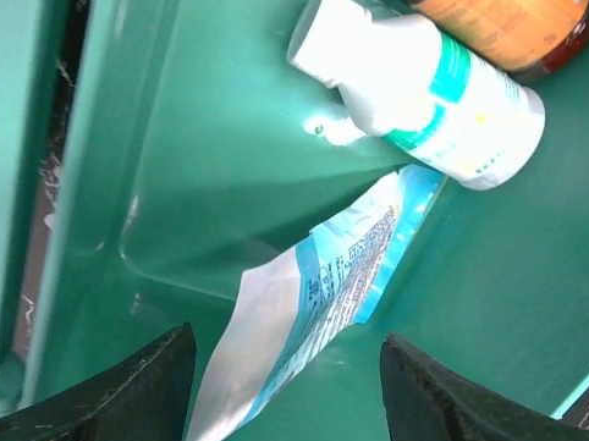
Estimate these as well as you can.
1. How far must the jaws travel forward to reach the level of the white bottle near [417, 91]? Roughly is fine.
8 centimetres
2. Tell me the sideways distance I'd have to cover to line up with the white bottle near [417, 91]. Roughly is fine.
right by 5 centimetres
